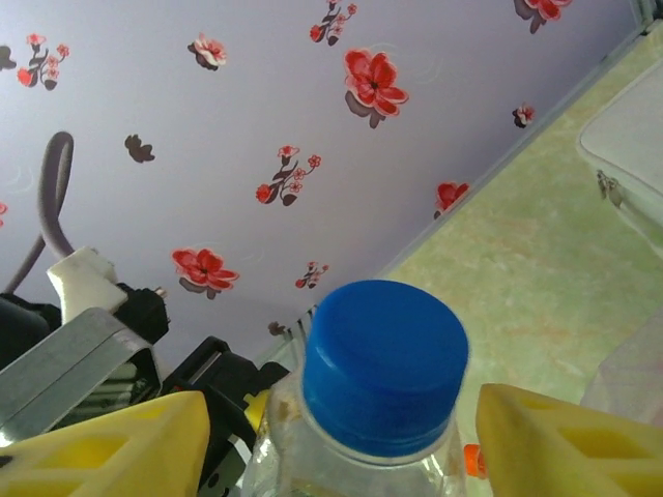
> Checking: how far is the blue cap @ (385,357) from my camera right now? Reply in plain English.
Around 68 mm.
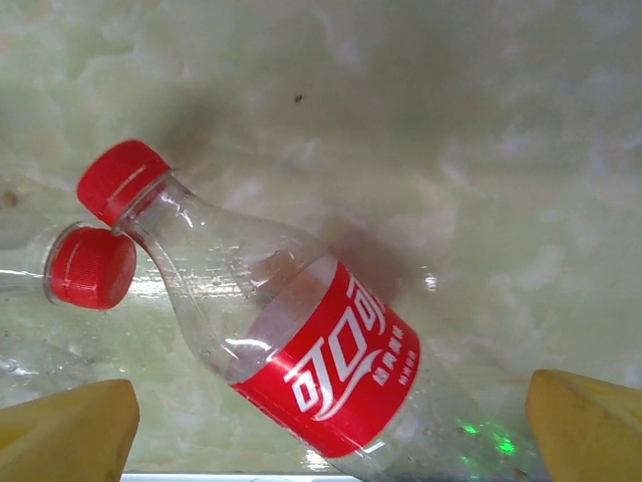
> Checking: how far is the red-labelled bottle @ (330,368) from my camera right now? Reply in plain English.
Around 125 mm.
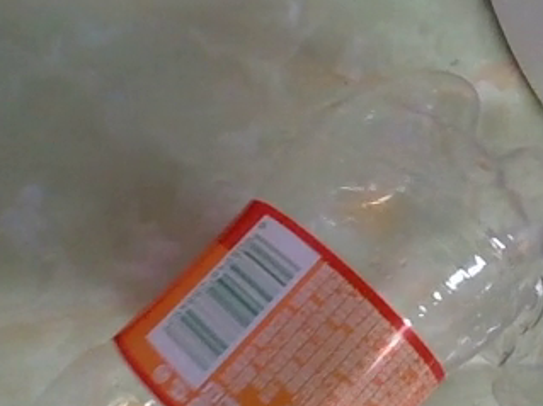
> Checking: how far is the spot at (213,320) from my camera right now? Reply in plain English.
Around 122 mm.
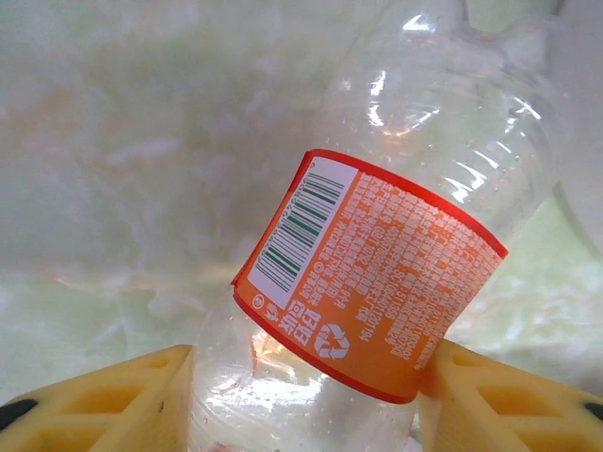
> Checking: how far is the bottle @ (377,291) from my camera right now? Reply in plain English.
Around 78 mm.
